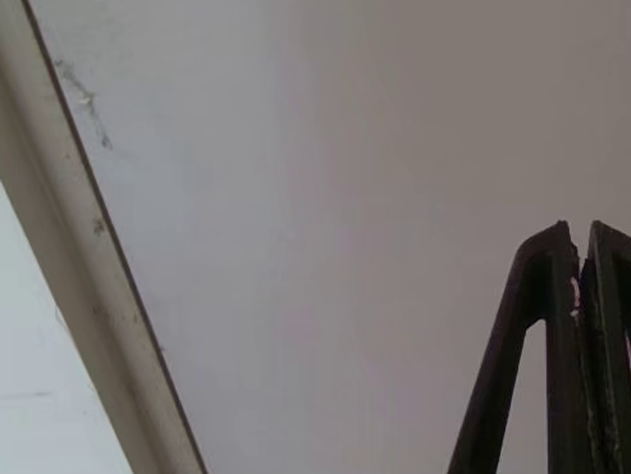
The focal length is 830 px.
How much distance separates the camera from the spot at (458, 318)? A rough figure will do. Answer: 58 centimetres.
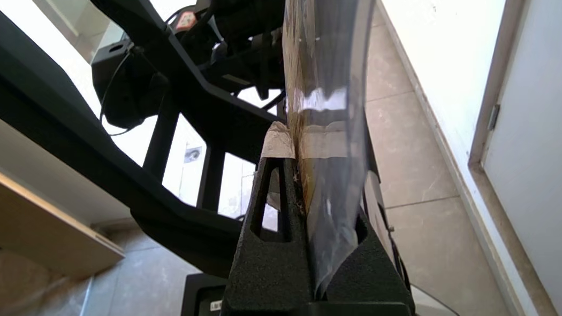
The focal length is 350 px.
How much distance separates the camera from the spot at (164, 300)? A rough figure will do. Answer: 151 centimetres.
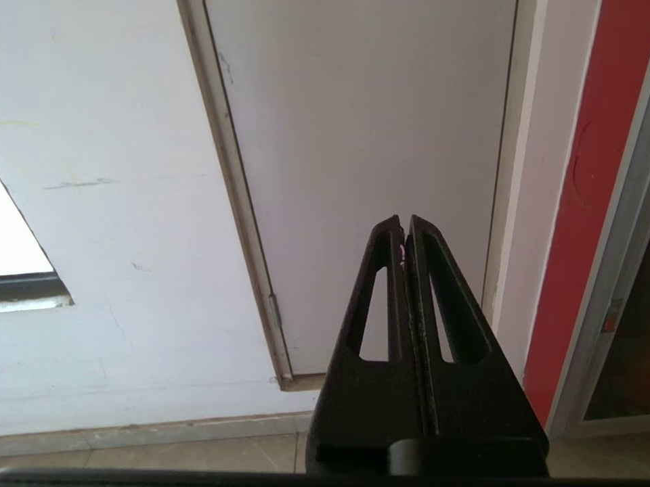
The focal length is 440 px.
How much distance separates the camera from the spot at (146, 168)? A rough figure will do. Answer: 93 centimetres.
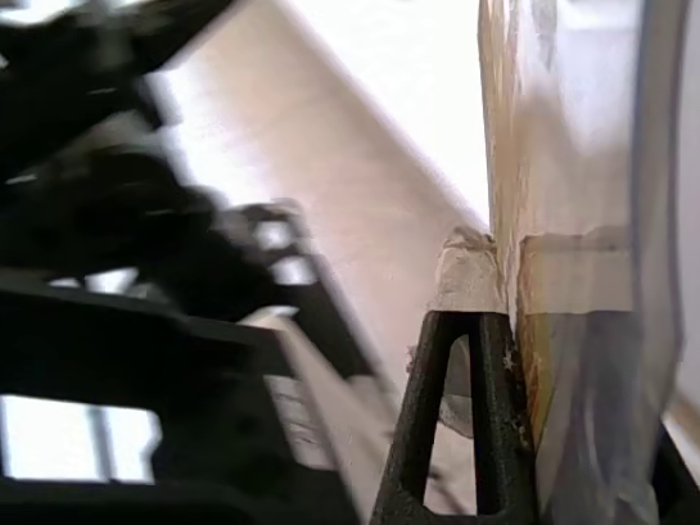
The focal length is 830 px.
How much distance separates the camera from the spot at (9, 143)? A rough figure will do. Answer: 52 centimetres.
